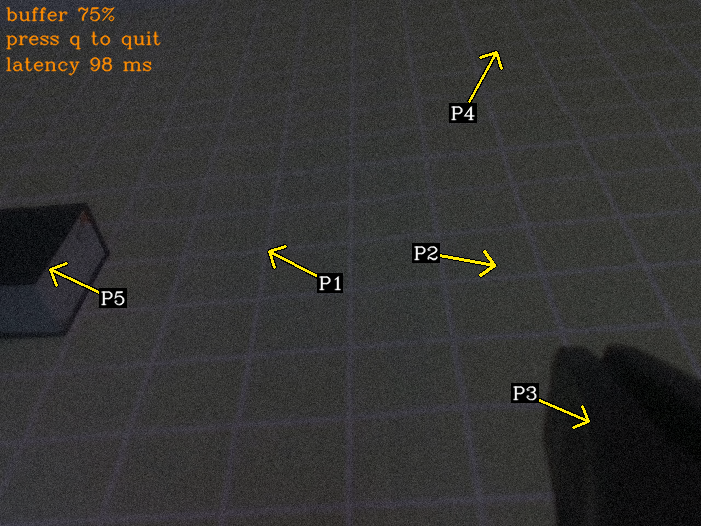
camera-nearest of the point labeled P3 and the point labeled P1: The point labeled P3
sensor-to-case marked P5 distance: 35 cm
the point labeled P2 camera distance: 36 cm
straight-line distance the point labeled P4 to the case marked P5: 40 cm
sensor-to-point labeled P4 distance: 57 cm
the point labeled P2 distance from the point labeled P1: 13 cm
